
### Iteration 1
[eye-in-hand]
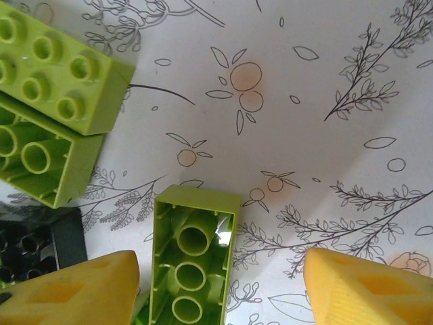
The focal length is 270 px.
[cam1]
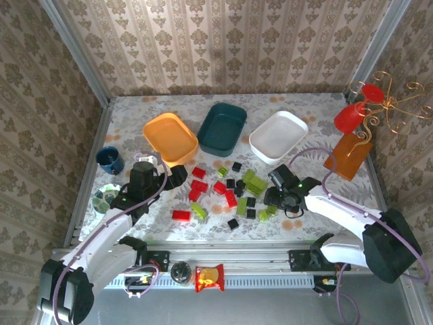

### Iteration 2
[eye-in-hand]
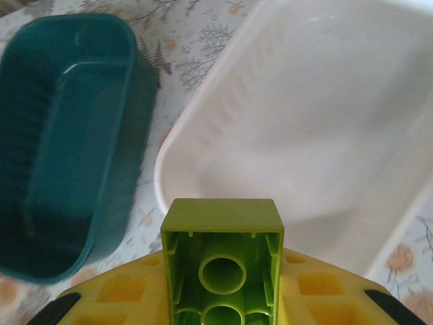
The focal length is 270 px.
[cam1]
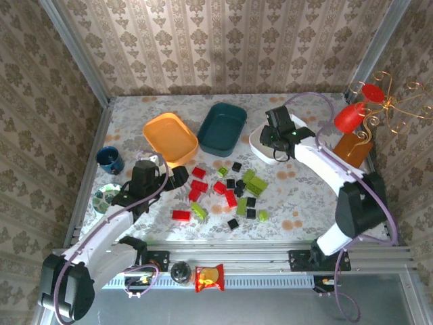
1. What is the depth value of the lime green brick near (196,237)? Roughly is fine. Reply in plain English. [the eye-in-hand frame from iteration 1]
It's roughly 11 cm from the lens.
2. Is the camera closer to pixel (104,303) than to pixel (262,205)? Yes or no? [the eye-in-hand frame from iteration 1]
yes
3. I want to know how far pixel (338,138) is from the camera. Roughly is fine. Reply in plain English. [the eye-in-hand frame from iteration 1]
I'd estimate 10 cm.
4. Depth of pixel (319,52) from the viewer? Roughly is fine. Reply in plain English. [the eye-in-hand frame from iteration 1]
Around 10 cm.
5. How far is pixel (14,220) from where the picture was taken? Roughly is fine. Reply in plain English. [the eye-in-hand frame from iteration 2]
It's about 29 cm away.
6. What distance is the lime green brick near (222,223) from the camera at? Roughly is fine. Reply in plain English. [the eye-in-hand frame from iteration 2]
Roughly 7 cm from the viewpoint.
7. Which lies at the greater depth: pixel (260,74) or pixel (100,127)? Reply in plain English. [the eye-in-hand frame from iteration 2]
Pixel (100,127) is the farther one.
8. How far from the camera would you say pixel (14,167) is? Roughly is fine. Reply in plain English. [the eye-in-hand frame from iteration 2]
Estimated at 29 cm.
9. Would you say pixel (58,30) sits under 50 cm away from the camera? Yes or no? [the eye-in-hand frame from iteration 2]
yes
